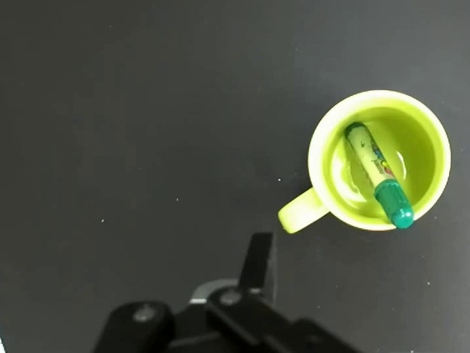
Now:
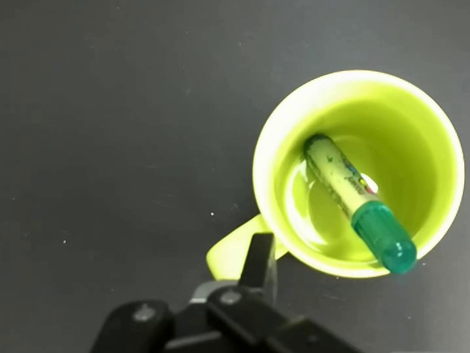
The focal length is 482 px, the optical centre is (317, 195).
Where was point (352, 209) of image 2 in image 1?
[374, 183]
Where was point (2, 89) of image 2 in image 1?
[127, 89]
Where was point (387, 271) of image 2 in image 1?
[394, 226]
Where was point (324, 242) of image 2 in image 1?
[360, 199]
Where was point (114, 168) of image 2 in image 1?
[208, 147]
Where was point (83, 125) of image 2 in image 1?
[185, 115]
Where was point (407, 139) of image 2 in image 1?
[417, 131]
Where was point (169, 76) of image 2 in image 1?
[245, 77]
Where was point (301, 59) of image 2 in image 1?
[343, 60]
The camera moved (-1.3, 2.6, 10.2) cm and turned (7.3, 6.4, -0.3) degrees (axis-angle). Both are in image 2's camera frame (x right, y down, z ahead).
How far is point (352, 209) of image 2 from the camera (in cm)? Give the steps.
Match in image 1: (374, 183)
Lens distortion: small
Without the rotation = (374, 183) rotated by (-7.3, -6.4, 0.3) degrees = (320, 245)
Disparity in y = 245 - 209 = 36 px
Pixels from centre = 245 - 195 = 50 px
Depth = (focal length * move down - pixels from centre * move ahead) / disparity = (482 * 2.6 - 50 * 10.2) / 36 = (1253.2 - 510) / 36 = 743.2 / 36 = 20.6 cm
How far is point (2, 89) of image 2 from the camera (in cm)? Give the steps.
Match in image 1: (127, 89)
Lens distortion: small
Without the rotation = (127, 89) rotated by (-7.3, -6.4, 0.3) degrees = (67, 147)
Disparity in x = 67 - 2 = 65 px
Pixels from centre = 67 - 317 = -250 px
Depth = (focal length * move right - pixels from centre * move ahead) / disparity = (482 * (-1.3) - (-250) * 10.2) / 65 = (-626.6 - (-2550)) / 65 = 1923.4 / 65 = 29.6 cm
